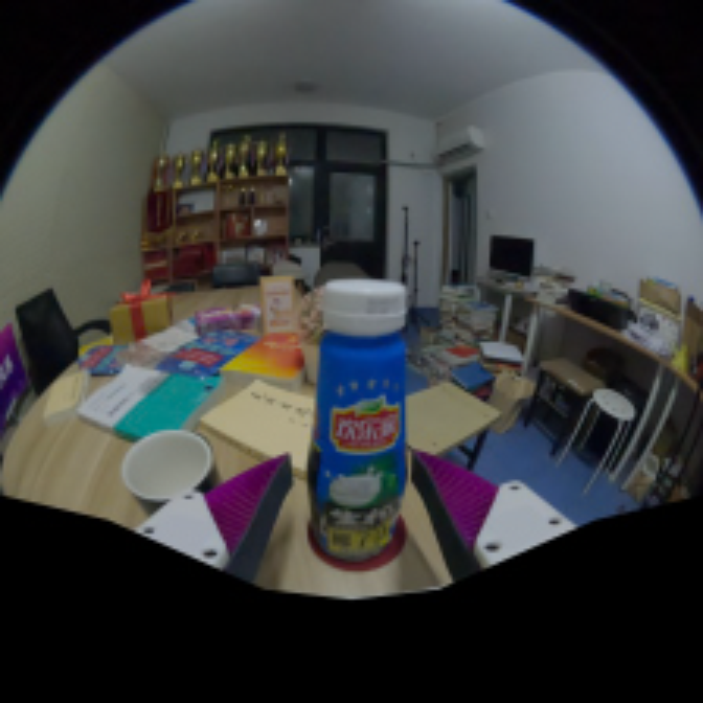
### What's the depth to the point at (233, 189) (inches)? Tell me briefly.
Looking through the camera, the point at (233, 189) is about 102.0 inches away.

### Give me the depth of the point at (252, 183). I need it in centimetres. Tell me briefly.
Measured from the camera, the point at (252, 183) is 262.3 centimetres away.

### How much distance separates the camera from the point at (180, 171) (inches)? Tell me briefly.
In camera coordinates, the point at (180, 171) has a depth of 86.1 inches.

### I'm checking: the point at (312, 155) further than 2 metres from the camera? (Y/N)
Y.

